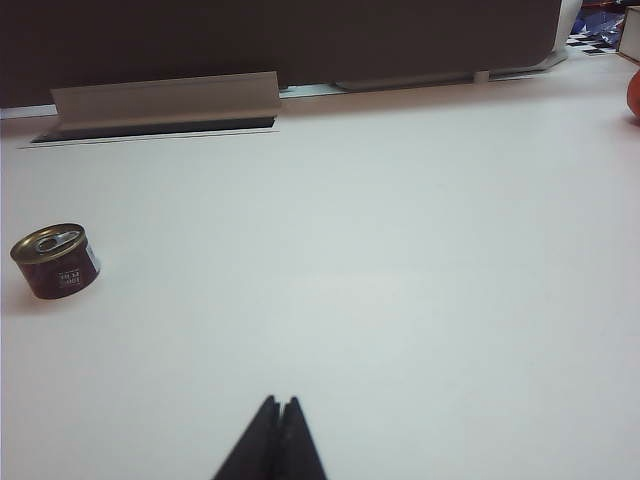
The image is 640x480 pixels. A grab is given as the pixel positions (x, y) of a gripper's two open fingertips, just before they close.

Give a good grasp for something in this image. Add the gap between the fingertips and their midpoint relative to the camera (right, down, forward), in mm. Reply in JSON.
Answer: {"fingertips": [[12, 291], [110, 251]], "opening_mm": 76, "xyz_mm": [-216, 26, 376]}

